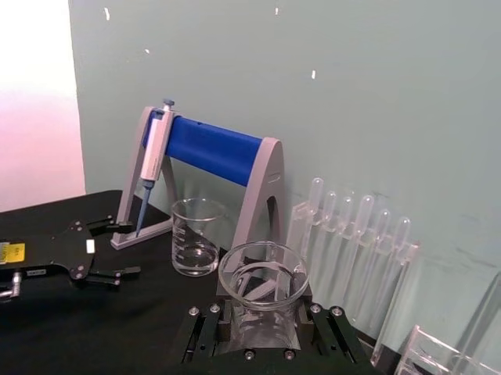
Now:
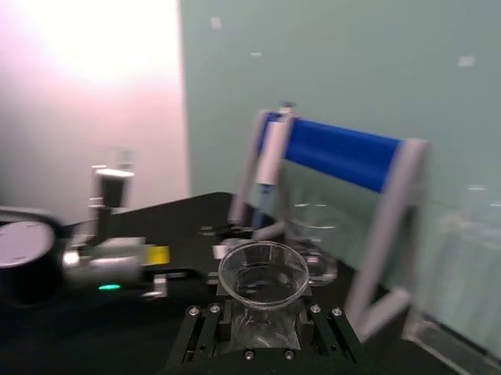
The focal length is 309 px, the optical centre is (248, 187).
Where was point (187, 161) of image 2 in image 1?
[83, 159]
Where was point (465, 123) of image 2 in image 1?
[315, 126]
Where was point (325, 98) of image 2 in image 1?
[209, 98]
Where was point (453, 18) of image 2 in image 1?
[303, 36]
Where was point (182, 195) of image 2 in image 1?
[78, 193]
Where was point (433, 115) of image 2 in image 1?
[293, 118]
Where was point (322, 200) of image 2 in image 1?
[210, 195]
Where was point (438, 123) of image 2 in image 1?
[297, 125]
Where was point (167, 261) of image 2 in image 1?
[22, 258]
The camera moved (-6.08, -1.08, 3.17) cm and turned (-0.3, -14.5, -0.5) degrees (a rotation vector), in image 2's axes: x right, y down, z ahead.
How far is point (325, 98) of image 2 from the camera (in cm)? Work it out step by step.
In image 1: (209, 98)
Lens distortion: small
Corrected for the turn = (209, 98) rotated by (0.3, 14.5, 0.5) degrees = (288, 96)
Shift in x = 288 - 325 = -37 px
Pixels from centre = 288 - 248 = 40 px
Depth = (focal length * move right - pixels from centre * move ahead) / shift = (309 * (-6.08) - 40 * 3.17) / (-37) = (-1878.72 - 126.8) / (-37) = -2005.52 / (-37) = 54.2 cm
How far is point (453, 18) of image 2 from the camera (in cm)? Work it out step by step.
In image 1: (303, 36)
Lens distortion: small
Corrected for the turn = (303, 36) rotated by (0.3, 14.5, 0.5) degrees = (391, 22)
Shift in x = 391 - 453 = -62 px
Pixels from centre = 391 - 248 = 143 px
Depth = (focal length * move right - pixels from centre * move ahead) / shift = (309 * (-6.08) - 143 * 3.17) / (-62) = (-1878.72 - 453.31) / (-62) = -2332.03 / (-62) = 37.6 cm
